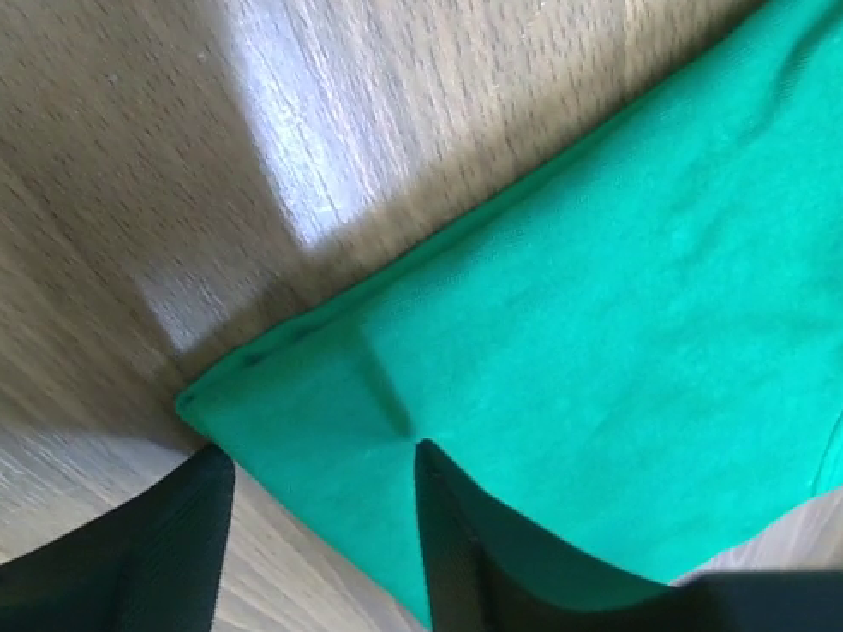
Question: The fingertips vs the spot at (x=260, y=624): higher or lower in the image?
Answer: The fingertips are higher in the image.

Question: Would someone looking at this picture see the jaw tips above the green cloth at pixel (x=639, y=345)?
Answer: No.

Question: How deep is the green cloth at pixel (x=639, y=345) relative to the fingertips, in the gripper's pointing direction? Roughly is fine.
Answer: It's 31 mm.

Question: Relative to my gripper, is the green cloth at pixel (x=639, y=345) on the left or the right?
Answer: Right.

